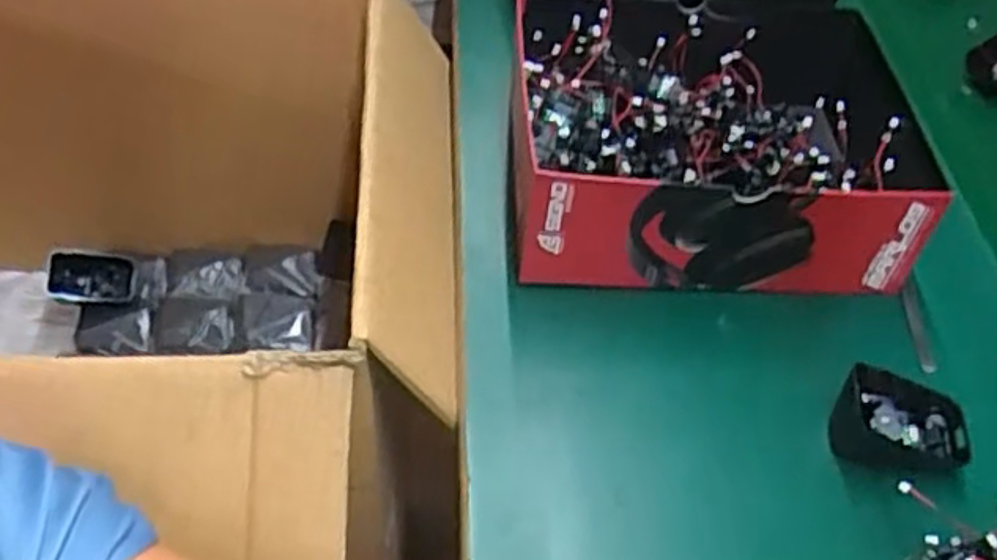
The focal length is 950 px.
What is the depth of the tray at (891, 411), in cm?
50.5
